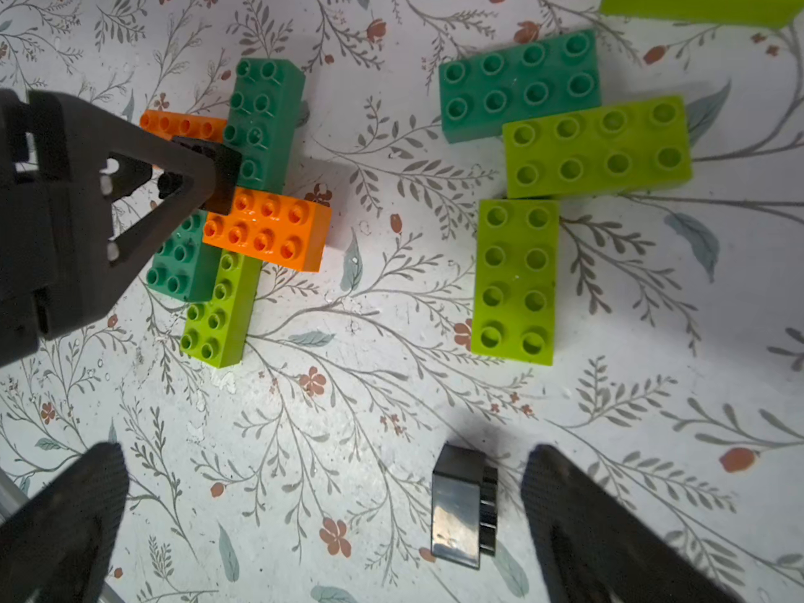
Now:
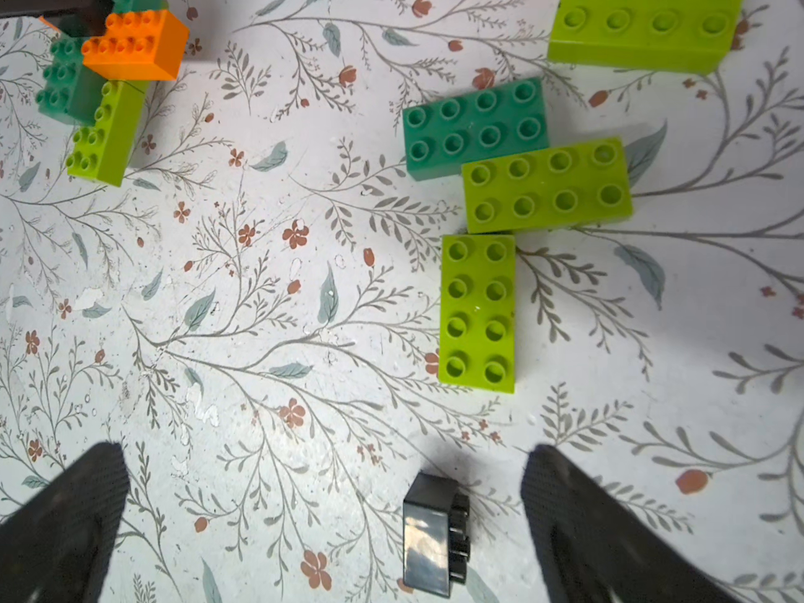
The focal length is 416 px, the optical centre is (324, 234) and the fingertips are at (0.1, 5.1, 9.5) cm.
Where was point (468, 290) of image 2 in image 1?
[507, 257]
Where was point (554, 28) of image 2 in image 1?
out of view
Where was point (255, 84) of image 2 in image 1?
[276, 39]
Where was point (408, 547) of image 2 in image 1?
[435, 517]
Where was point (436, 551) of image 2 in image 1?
[465, 522]
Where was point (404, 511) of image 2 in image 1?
[432, 481]
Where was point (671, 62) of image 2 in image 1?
[745, 12]
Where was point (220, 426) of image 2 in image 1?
[237, 394]
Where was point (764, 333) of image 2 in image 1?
out of view
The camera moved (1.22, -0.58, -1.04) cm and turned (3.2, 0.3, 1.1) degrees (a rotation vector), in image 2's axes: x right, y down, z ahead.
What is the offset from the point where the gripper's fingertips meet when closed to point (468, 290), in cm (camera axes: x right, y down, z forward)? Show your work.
Match in image 1: (507, 257)
Lens distortion: small
Without the rotation = (507, 257) rotated by (-3.2, -0.3, -1.1) degrees = (506, 277)
Shift in x = 506 - 468 = 38 px
Pixels from centre = 506 - 324 = 182 px
Depth = (focal length × move right - pixels from centre × move ahead) / shift = (416 × 1.22 - 182 × (-1.04)) / 38 = (507.52 - (-189.28)) / 38 = 696.8 / 38 = 18.3 cm
Right of the camera ≈ 6.3 cm
Down from the camera ≈ 2.3 cm
From the fingertips = (right, down, depth) - fingertips = (6.3, 2.3, 18.3) - (0.1, 5.1, 9.5) = (6.2, -2.8, 8.8) cm
Would the fingertips close on that exact spot? no
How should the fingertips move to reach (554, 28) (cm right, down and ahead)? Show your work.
Match in image 1: out of view, so can't triangulate
Depth by eye ≈ 18.7 cm
Right of the camera ≈ 10.4 cm
Down from the camera ≈ -8.6 cm
From the fingertips = (right, down, depth) - fingertips = (10.4, -8.6, 18.7) - (0.1, 5.1, 9.5) = (10.3, -13.7, 9.2) cm
Would the fingertips close on that exact spot? no
